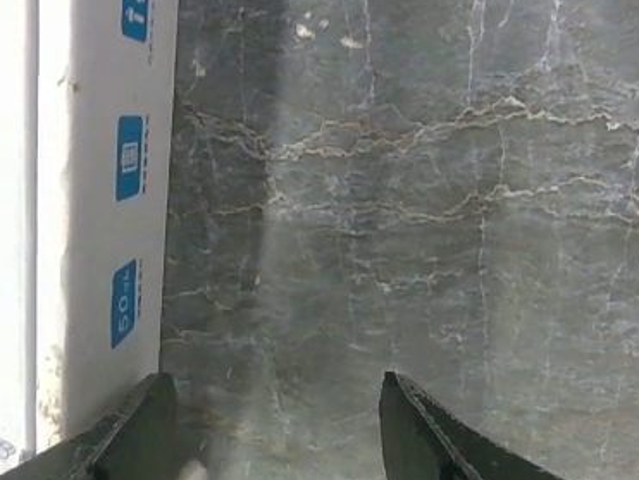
The surface at 26,152 lies at roughly 102 millimeters from the camera.
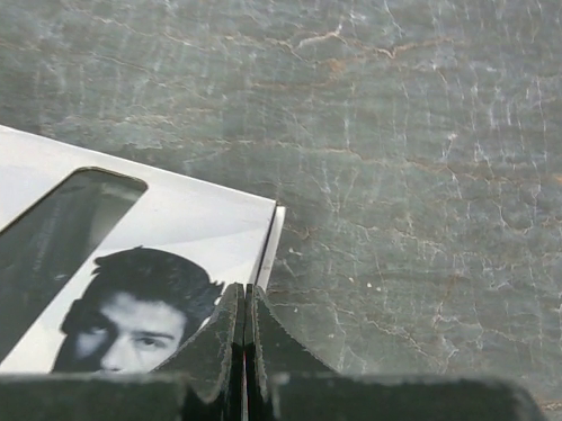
The surface at 338,262 lies at roughly 321 millimeters from the camera.
